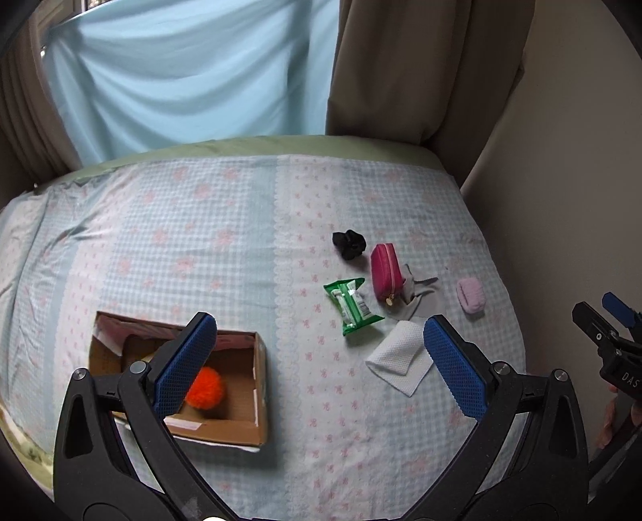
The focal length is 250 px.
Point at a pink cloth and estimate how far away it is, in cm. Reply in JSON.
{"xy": [471, 295], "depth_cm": 43.4}
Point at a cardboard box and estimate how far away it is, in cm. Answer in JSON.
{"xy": [121, 340], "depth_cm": 33.4}
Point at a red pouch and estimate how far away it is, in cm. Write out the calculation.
Position in the image: (386, 273)
Opposite edges: (379, 243), (392, 301)
Size in the image = √((392 - 379)² + (301 - 243)²) = 59 px
Real size ≈ 10.9 cm
Depth = focal length × real size / size in the image = 250 × 10.9 / 59 = 46.2 cm
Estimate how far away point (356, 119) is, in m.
0.709
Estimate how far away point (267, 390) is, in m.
0.358
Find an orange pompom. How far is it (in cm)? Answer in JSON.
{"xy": [206, 393], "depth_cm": 29.9}
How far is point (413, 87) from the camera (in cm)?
56.7
